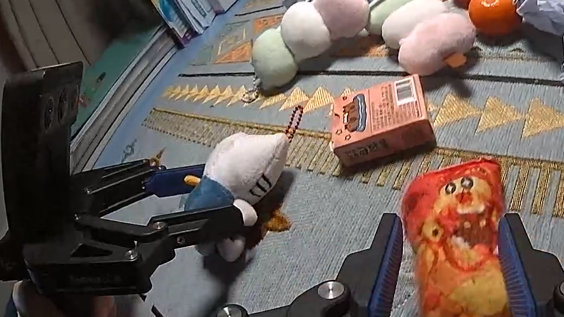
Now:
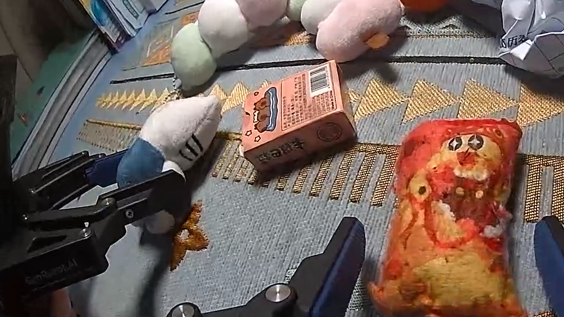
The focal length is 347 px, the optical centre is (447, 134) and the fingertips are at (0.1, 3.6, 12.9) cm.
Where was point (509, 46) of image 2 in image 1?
out of view
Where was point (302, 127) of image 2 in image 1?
[390, 130]
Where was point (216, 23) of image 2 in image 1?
[299, 31]
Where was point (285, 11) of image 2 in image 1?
[365, 25]
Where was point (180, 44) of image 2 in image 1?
[262, 48]
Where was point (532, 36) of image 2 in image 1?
out of view
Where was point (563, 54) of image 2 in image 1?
out of view
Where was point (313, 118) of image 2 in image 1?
[401, 123]
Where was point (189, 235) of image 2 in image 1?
[270, 218]
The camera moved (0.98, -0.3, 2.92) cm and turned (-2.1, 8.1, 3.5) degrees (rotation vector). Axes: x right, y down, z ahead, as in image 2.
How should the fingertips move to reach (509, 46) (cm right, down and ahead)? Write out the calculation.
Same point in image 1: out of view, so can't triangulate
Depth by eye ≈ 17.0 cm
Right of the camera ≈ 3.2 cm
Down from the camera ≈ -4.5 cm
From the fingertips = (right, down, depth) − fingertips = (3.2, -4.5, 17.0) − (0.1, 3.6, 12.9) = (3.1, -8.1, 4.1) cm
Would closing now pinch that exact spot? no
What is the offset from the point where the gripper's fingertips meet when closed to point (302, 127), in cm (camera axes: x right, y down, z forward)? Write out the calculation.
Same point in image 1: (390, 130)
Lens distortion: too large to triangulate
Depth by eye ≈ 14.7 cm
Right of the camera ≈ -6.5 cm
Down from the camera ≈ -0.3 cm
From the fingertips = (right, down, depth) − fingertips = (-6.5, -0.3, 14.7) − (0.1, 3.6, 12.9) = (-6.6, -3.9, 1.8) cm
Would closing now pinch that exact spot? no
